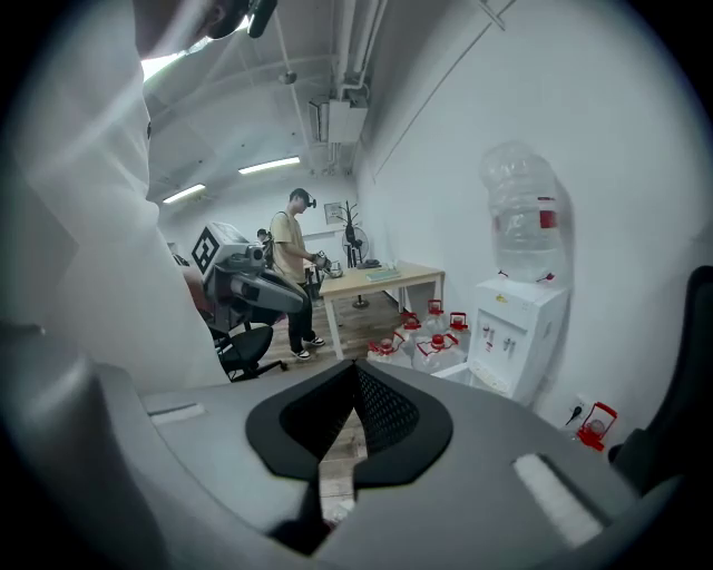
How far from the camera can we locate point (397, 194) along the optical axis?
1954mm

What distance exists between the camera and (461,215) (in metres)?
0.996

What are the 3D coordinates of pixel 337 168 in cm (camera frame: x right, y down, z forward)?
(-59.8, -309.9, 416.2)

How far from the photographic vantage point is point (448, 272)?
1.251 meters

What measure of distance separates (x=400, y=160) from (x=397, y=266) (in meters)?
1.259

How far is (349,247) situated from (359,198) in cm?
204.1

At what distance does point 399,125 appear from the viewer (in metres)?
1.447

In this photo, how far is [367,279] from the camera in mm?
1388

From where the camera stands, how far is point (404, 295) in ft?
7.400

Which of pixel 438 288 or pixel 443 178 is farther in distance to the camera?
pixel 438 288

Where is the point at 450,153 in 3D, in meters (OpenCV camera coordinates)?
(0.646, -0.891, 0.926)

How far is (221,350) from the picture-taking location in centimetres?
101.8

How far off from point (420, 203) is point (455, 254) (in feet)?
2.172

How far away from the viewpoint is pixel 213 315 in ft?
0.686

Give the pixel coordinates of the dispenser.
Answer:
(516,332)

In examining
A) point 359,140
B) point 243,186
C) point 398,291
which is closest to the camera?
point 398,291

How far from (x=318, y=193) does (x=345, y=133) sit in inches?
90.77

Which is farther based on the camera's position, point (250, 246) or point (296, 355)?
point (296, 355)
